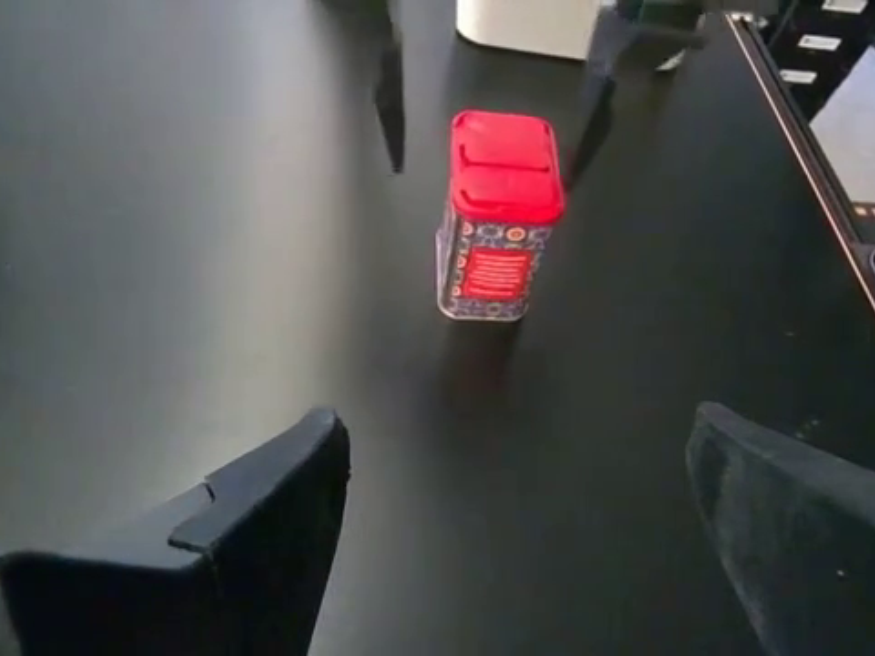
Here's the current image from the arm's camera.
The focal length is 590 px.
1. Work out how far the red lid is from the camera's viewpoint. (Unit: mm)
roughly 256 millimeters
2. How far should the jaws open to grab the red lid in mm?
roughly 46 millimeters
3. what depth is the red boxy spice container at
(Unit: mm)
roughly 244 millimeters
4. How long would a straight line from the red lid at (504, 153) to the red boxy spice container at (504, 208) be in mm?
roughly 29 millimeters
